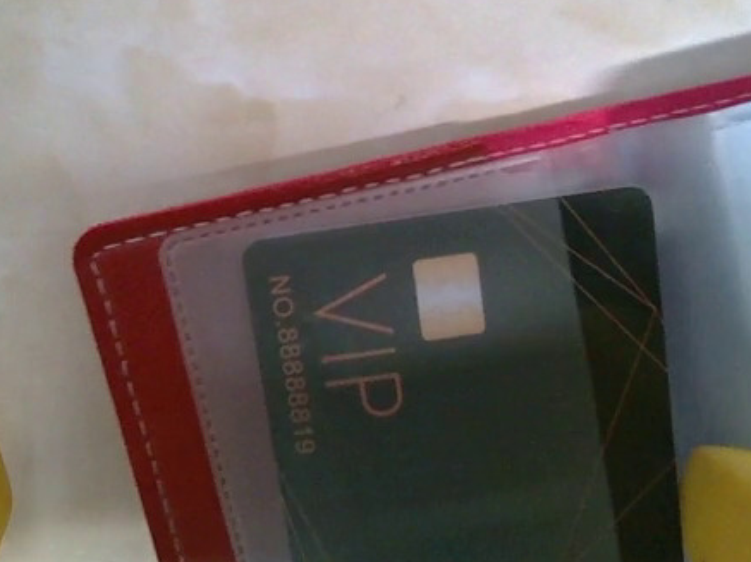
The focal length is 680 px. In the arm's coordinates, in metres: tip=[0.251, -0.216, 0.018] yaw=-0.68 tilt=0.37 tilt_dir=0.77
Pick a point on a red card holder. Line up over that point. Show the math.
Red card holder: at (140, 342)
Going straight down, the gripper lands at: (343, 475)
Gap right in the image ≈ -0.028 m
Gap up in the image ≈ 0.019 m
Image right, in the arm's axes = (cos(yaw), sin(yaw)) = (cos(-0.68), sin(-0.68)) = (0.778, -0.629)
Image up, in the arm's axes = (-sin(yaw), cos(yaw)) = (0.629, 0.778)
Move = gap right × image right + gap up × image up = -0.028 × (0.778, -0.629) + 0.019 × (0.629, 0.778) = (-0.010, 0.032) m
Goal = tip + move = (0.251, -0.216) + (-0.010, 0.032) = (0.241, -0.184) m
Length of the move = √((-0.010)² + 0.032²) = 0.034 m
Lined up already (within 0.02 m)? 0.034 ≥ 0.02, so no
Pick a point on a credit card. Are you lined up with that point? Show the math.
Credit card: at (464, 385)
Going straight down, the gripper lands at: (343, 475)
Gap right in the image ≈ 0.016 m
Gap up in the image ≈ 0.014 m
Image right, in the arm's axes = (cos(yaw), sin(yaw)) = (cos(-0.68), sin(-0.68)) = (0.778, -0.629)
Image up, in the arm's axes = (-sin(yaw), cos(yaw)) = (0.629, 0.778)
Move = gap right × image right + gap up × image up = 0.016 × (0.778, -0.629) + 0.014 × (0.629, 0.778) = (0.021, 0.001) m
Goal = tip + move = (0.251, -0.216) + (0.021, 0.001) = (0.272, -0.215) m
Length of the move = √(0.021² + 0.001²) = 0.021 m
Lined up (within 0.02 m)? 0.021 ≥ 0.02, so no
